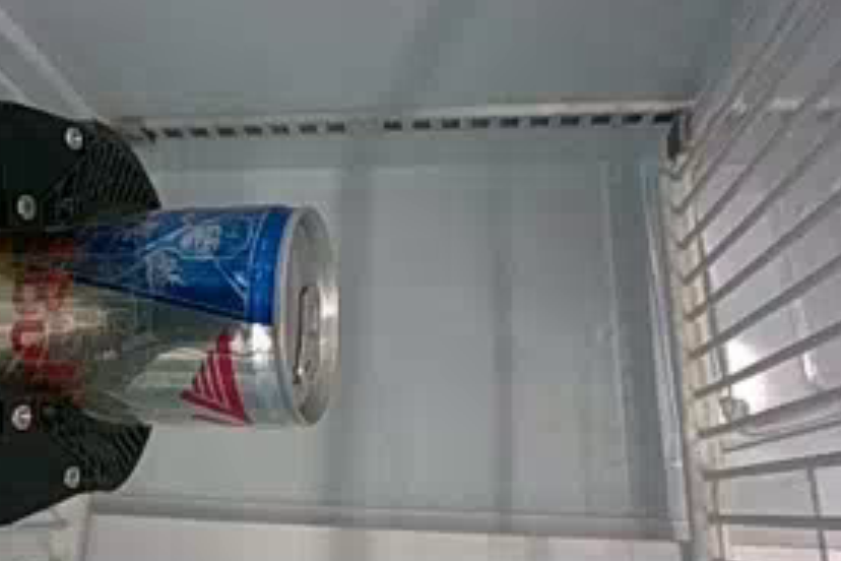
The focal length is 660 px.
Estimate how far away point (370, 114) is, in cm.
31.9
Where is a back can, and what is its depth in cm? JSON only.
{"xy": [156, 315], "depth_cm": 15.1}
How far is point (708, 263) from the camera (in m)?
0.27
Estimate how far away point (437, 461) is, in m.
0.31
